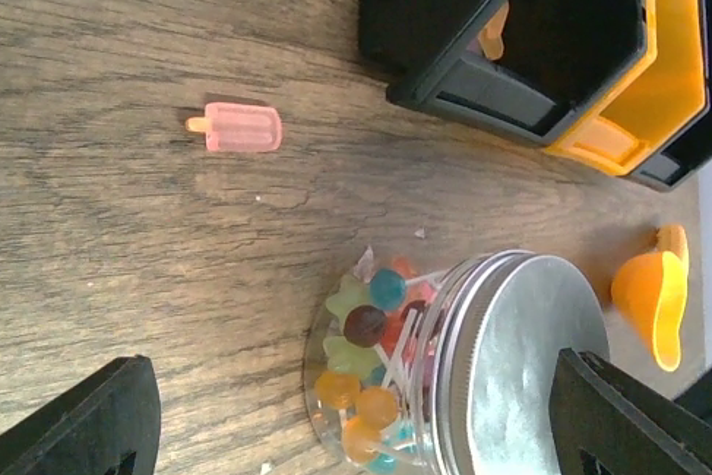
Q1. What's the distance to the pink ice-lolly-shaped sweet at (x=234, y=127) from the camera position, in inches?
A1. Approx. 7.1 inches.

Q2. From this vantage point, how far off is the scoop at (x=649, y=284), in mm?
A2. Approx. 389 millimetres.

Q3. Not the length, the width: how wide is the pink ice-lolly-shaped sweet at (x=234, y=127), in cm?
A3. Approx. 1.5 centimetres.

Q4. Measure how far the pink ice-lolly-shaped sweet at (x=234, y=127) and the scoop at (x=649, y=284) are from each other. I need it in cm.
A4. Approx. 33.1 centimetres.

